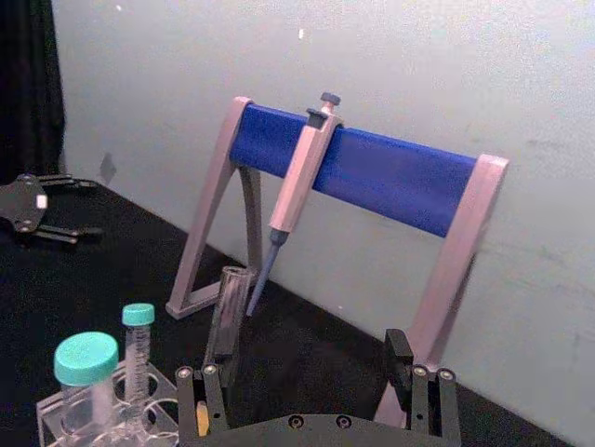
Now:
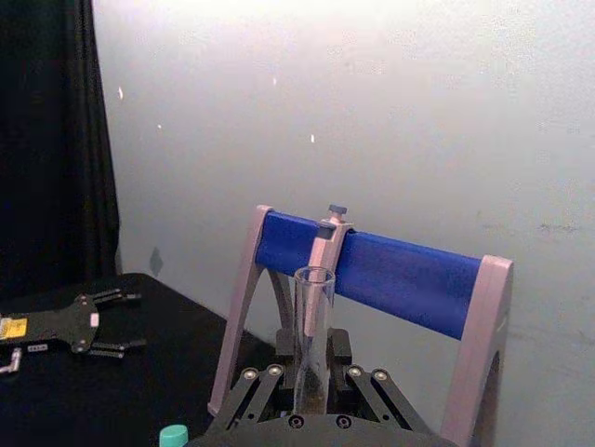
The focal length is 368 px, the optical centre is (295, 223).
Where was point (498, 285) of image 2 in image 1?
[491, 184]
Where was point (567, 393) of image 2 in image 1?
[518, 303]
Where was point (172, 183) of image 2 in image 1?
[131, 78]
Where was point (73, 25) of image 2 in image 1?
out of view
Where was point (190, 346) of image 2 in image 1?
[146, 252]
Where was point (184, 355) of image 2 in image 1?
[140, 259]
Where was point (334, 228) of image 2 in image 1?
[325, 117]
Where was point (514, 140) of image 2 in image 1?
[520, 48]
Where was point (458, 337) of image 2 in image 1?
[443, 235]
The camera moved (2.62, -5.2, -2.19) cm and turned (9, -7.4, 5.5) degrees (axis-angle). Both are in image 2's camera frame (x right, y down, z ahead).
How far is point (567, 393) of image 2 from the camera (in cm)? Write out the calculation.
Same point in image 1: (518, 303)
Lens distortion: small
Without the rotation = (518, 303) rotated by (-9, 7.4, -5.5) degrees = (613, 350)
Disparity in x = 613 − 567 = 46 px
Pixels from centre = 613 − 295 = 318 px
Depth = (focal length × move right − pixels from centre × move ahead) ÷ disparity = (368 × 2.62 − 318 × (-2.19)) ÷ 46 = (964.16 − (-696.42)) ÷ 46 = 1660.58 ÷ 46 = 36.1 cm
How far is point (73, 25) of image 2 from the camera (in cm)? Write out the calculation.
Same point in image 1: out of view, so can't triangulate
Depth ≈ 88.9 cm
